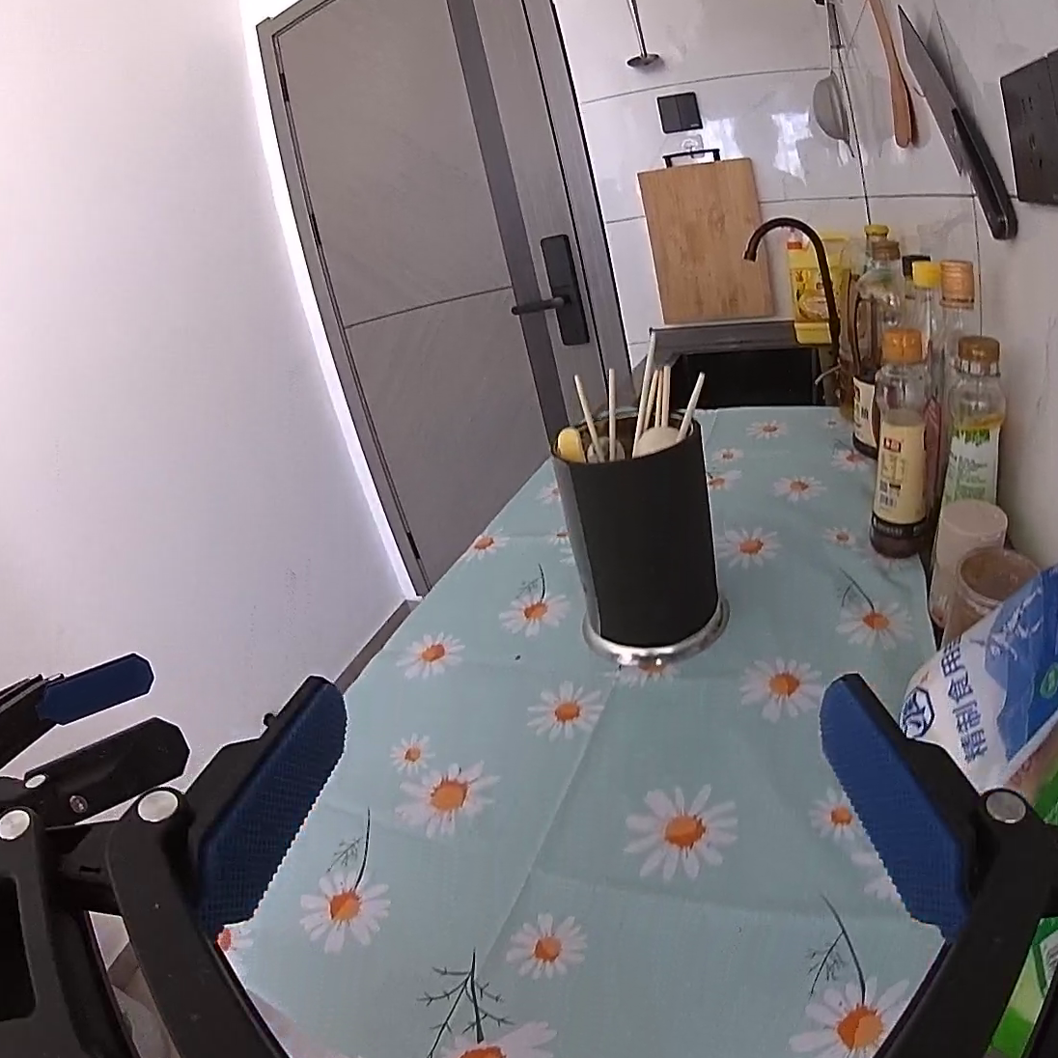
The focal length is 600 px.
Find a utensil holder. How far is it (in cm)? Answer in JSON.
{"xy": [636, 517], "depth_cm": 38.9}
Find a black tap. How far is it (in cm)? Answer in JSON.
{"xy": [781, 221], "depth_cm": 96.1}
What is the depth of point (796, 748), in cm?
33.6
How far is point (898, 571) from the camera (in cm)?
46.2
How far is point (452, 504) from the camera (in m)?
1.859
